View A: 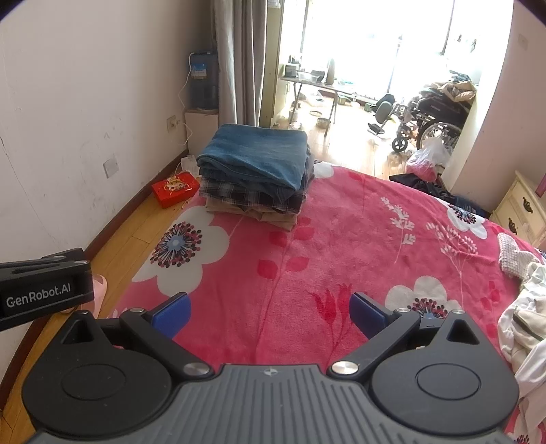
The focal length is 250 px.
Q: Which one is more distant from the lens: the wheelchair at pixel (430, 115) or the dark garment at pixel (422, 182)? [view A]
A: The wheelchair.
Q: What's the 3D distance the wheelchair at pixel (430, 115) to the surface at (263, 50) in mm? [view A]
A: 1386 mm.
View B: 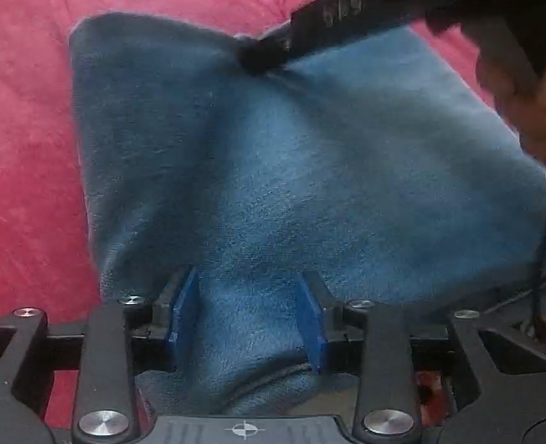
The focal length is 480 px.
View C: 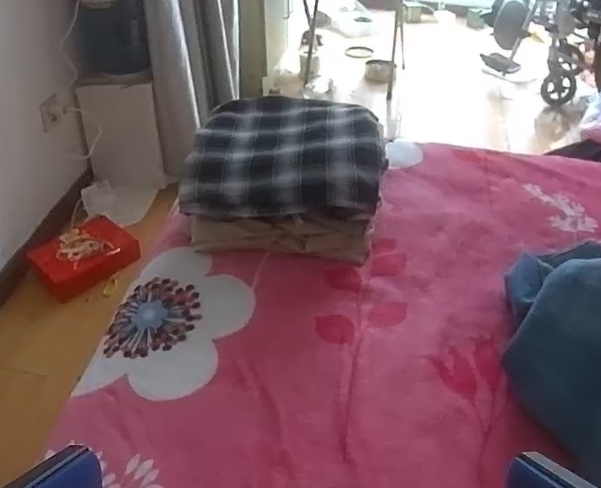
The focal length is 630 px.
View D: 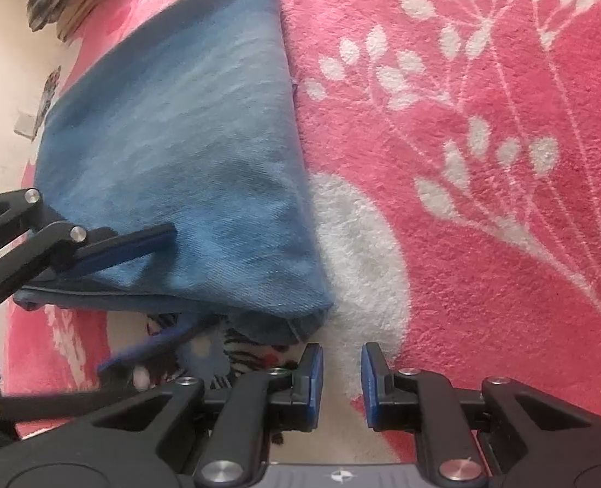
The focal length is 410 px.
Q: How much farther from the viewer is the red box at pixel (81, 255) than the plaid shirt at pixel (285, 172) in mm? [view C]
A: 780 mm.
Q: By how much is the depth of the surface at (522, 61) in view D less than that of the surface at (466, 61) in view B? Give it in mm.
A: 190 mm.
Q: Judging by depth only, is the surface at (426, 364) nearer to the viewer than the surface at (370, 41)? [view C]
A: Yes.
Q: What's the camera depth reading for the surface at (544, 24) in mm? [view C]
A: 2325 mm.
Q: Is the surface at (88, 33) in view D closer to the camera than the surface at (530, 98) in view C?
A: Yes.
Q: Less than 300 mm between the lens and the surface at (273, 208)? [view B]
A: Yes.
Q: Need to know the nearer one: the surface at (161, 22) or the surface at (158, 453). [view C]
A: The surface at (158, 453).
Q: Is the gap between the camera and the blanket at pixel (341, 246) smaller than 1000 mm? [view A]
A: Yes.
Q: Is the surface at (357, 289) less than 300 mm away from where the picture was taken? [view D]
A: Yes.
